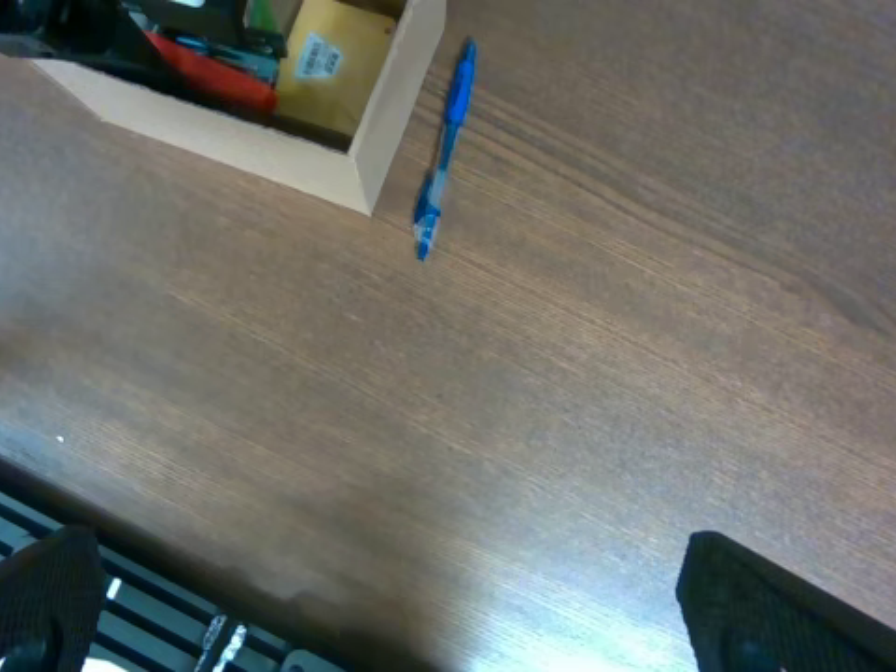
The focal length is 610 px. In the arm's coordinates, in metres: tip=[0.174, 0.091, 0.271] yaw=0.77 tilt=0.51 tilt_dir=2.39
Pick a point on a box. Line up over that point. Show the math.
Box: pixel (338, 176)
Where the gripper would land: (410, 426)
Gap right in the image ≈ -0.039 m
Gap up in the image ≈ 0.139 m
Image right, in the arm's axes = (cos(yaw), sin(yaw)) = (cos(0.77), sin(0.77)) = (0.718, 0.696)
Image up, in the arm's axes = (-sin(yaw), cos(yaw)) = (-0.696, 0.718)
Move = gap right * image right + gap up * image up = -0.039 * (0.718, 0.696) + 0.139 * (-0.696, 0.718) = (-0.125, 0.073) m
New position = tip + move = (0.174, 0.091) + (-0.125, 0.073) = (0.049, 0.164) m
Length of the move = sqrt((-0.125)^2 + 0.073^2) = 0.145 m
Lined up before the move (within 0.02 m)? 0.145 >= 0.02, so no
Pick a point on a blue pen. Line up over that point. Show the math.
Blue pen: pixel (426, 221)
Where the gripper would land: (410, 426)
Gap right in the image ≈ 0.010 m
Gap up in the image ≈ 0.128 m
Image right, in the arm's axes = (cos(yaw), sin(yaw)) = (cos(0.77), sin(0.77)) = (0.718, 0.696)
Image up, in the arm's axes = (-sin(yaw), cos(yaw)) = (-0.696, 0.718)
Move = gap right * image right + gap up * image up = 0.010 * (0.718, 0.696) + 0.128 * (-0.696, 0.718) = (-0.082, 0.099) m
New position = tip + move = (0.174, 0.091) + (-0.082, 0.099) = (0.092, 0.190) m
Length of the move = sqrt((-0.082)^2 + 0.099^2) = 0.129 m
Lined up before the move (within 0.02 m)? 0.129 >= 0.02, so no
